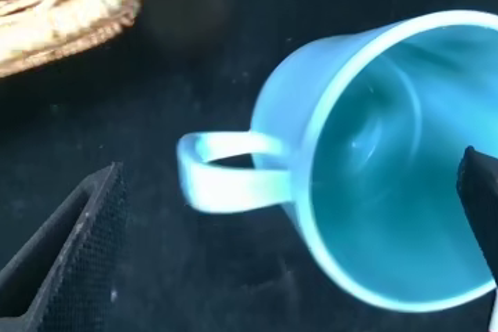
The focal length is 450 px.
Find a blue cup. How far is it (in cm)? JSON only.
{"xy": [432, 161], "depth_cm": 16.0}
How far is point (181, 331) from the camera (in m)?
0.210
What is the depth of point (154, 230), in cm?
19.6
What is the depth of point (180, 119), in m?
0.187
